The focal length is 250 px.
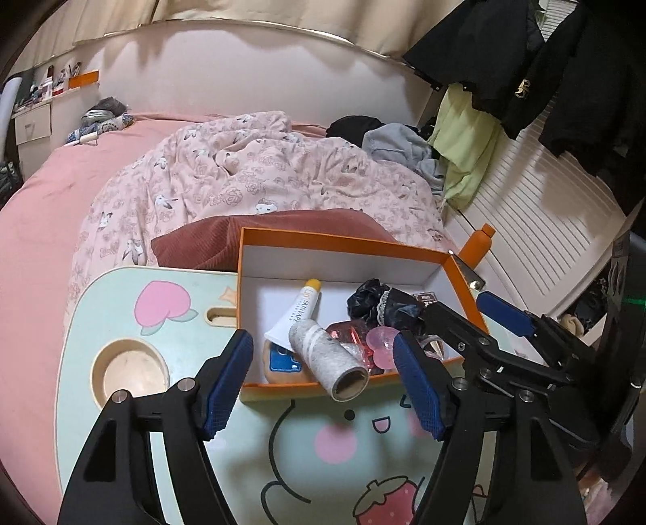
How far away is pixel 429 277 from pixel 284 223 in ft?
0.664

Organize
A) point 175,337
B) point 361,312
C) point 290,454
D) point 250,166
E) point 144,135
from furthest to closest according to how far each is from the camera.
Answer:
point 144,135 > point 250,166 > point 361,312 > point 175,337 > point 290,454

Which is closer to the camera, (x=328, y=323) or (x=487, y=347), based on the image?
(x=487, y=347)

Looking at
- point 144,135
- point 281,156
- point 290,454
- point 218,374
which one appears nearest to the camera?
point 218,374

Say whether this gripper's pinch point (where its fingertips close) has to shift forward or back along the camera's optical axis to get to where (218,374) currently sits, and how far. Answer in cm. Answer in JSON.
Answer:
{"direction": "back", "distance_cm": 5.4}

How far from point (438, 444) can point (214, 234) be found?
0.341 meters

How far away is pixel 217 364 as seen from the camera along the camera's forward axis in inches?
3.20

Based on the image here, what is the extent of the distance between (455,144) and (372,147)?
1.294ft

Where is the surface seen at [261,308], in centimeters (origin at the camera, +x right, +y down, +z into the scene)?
(-5.7, 3.6, 23.0)

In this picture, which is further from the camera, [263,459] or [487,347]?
[263,459]

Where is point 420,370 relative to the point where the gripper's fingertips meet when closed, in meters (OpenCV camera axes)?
(0.036, 0.002, -0.050)

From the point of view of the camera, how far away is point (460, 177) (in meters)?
0.814

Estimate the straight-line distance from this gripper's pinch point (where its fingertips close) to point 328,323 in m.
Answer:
0.116

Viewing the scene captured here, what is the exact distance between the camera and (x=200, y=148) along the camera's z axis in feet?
2.180

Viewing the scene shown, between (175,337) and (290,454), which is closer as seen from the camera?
(290,454)

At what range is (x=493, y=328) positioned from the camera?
1.078 ft

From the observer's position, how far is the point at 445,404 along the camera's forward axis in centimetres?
6.3

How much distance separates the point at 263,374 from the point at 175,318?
9.7cm

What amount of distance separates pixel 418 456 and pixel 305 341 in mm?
170

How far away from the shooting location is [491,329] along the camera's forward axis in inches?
12.77

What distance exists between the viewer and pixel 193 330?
19.6 centimetres

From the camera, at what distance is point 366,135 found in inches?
40.33

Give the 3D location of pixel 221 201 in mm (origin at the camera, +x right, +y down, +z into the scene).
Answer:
(-187, -128, 422)

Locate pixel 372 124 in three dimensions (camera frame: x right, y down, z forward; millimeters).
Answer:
(246, -708, 1039)

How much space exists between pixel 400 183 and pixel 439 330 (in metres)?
0.835

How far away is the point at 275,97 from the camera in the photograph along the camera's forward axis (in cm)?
100.0

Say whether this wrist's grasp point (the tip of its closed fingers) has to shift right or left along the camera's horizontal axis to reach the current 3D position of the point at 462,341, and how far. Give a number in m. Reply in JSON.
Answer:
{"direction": "right", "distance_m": 0.078}
